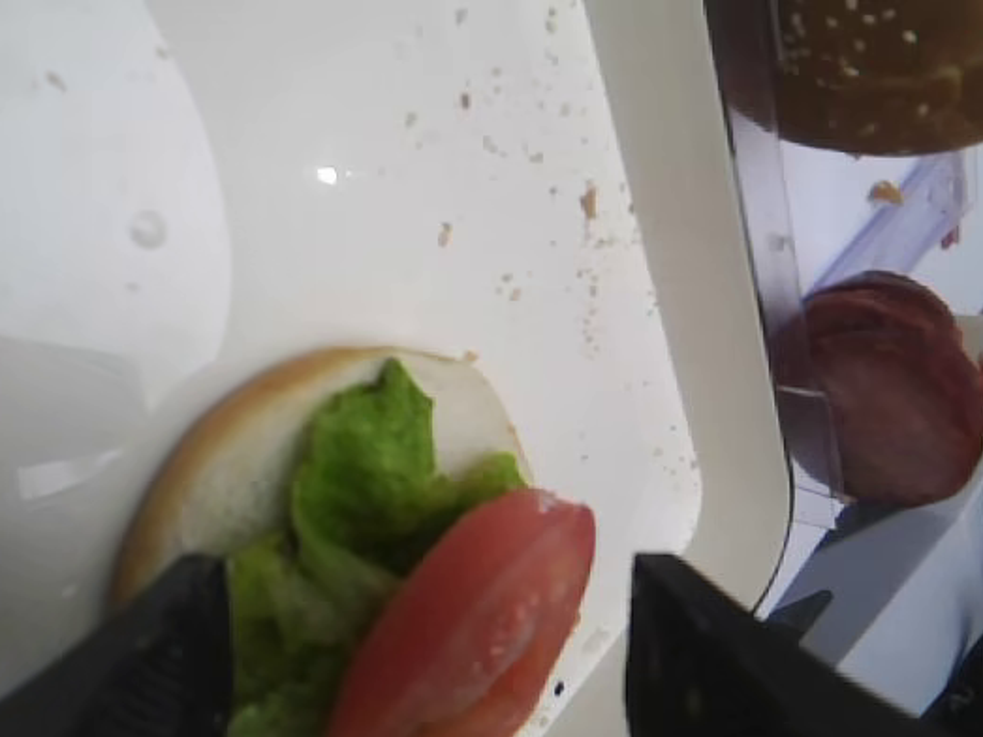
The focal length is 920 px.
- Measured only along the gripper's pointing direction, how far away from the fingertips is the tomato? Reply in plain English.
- 1.4 cm along the approach axis.
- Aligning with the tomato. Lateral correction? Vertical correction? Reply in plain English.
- That's 0.3 cm to the right and 1.9 cm down.
